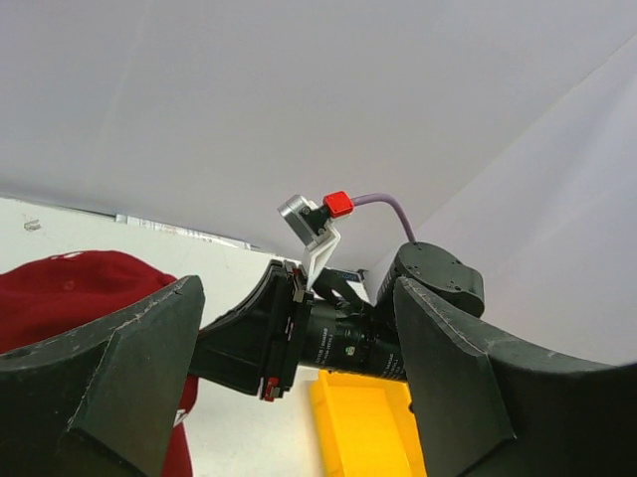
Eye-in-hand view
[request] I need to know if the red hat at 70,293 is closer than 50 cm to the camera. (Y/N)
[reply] Y
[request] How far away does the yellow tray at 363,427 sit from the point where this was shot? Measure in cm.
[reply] around 82.9 cm
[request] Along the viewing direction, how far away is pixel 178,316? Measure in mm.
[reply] around 125 mm
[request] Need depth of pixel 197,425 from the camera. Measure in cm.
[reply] around 64.0 cm
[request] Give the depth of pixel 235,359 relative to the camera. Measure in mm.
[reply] around 310 mm
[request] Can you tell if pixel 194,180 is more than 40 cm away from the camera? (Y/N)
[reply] Y
